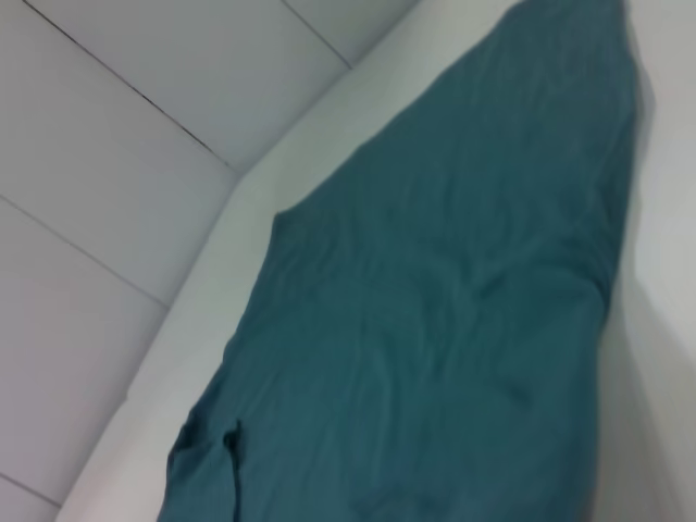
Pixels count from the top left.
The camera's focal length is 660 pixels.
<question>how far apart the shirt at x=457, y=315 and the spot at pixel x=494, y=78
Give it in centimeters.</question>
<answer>30.6 cm.</answer>
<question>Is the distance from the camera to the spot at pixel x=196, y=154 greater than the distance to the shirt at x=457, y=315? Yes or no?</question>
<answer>Yes.</answer>
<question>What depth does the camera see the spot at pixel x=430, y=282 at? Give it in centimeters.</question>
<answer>47.9 cm.</answer>
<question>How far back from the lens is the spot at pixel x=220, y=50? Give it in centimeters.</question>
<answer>126.6 cm.</answer>
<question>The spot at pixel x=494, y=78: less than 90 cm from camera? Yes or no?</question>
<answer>Yes.</answer>
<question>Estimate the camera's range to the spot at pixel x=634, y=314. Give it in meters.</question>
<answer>0.320 m.</answer>
